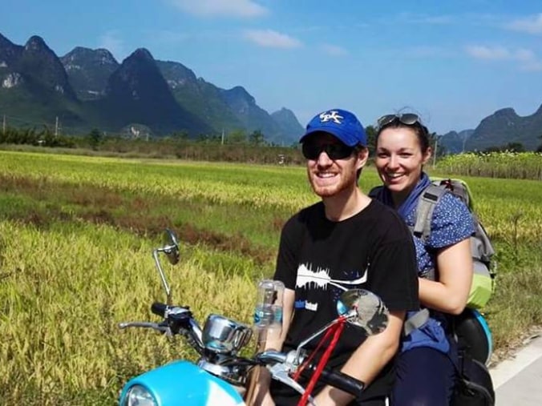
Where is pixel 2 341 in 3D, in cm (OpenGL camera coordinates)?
(-164, -85, -404)

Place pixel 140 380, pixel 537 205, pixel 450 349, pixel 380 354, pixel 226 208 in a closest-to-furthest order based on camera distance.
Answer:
pixel 140 380, pixel 380 354, pixel 450 349, pixel 226 208, pixel 537 205

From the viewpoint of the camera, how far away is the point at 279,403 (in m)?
2.27

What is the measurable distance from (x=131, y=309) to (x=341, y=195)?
3126mm

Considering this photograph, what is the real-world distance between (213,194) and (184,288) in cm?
1270

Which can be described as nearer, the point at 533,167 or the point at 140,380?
the point at 140,380

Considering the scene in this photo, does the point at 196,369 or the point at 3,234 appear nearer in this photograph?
the point at 196,369

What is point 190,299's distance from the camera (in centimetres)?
549

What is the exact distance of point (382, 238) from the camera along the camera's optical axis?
7.18 feet

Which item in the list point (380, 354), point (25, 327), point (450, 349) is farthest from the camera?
point (25, 327)

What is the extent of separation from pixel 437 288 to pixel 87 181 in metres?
19.0

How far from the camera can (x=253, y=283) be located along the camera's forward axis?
671 cm

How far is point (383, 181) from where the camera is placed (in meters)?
3.17

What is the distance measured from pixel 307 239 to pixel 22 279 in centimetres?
418

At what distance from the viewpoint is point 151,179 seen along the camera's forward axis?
22212 millimetres

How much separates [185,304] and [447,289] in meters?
3.00

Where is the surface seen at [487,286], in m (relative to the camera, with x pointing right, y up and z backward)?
(0.95, -0.37, -2.89)

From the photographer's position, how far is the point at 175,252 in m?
2.11

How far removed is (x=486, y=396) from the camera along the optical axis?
8.90 ft

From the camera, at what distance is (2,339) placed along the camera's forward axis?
4083 millimetres

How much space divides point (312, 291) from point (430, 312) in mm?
720

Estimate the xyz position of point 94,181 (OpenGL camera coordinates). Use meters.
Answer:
(-5.57, 0.68, -20.82)

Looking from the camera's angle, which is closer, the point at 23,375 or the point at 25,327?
the point at 23,375
